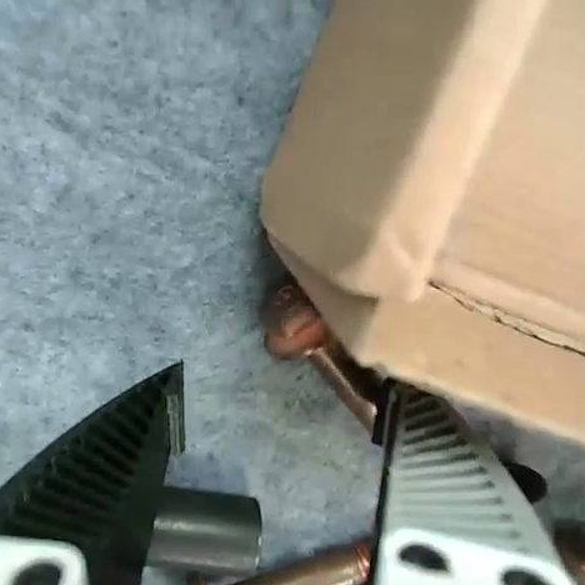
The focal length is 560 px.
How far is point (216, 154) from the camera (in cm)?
11.8
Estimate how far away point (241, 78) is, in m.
0.115
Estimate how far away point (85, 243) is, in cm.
12.1
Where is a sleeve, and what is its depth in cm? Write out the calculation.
Pixel: (206, 533)
Endpoints: (201, 572), (214, 491)
Size in pixels = √((214 − 201)² + (572 − 491)²) = 82 px
Physical size ≈ 1.8 cm
Distance from the camera = focal length × physical size ÷ size in pixels = 560 × 1.8 ÷ 82 = 12.3 cm
